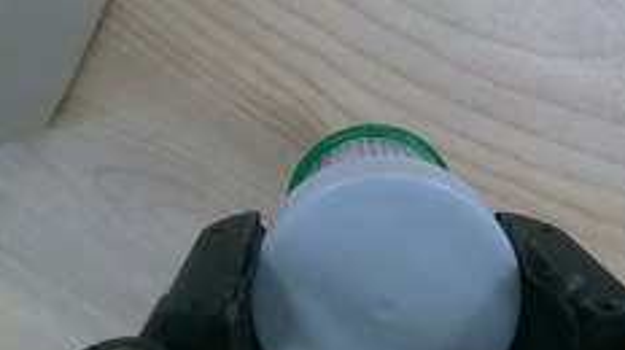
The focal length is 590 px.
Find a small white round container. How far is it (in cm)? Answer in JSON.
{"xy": [383, 286], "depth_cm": 7.4}
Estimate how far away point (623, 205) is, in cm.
19.2
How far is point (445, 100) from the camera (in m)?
0.19
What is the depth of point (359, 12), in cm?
18.1
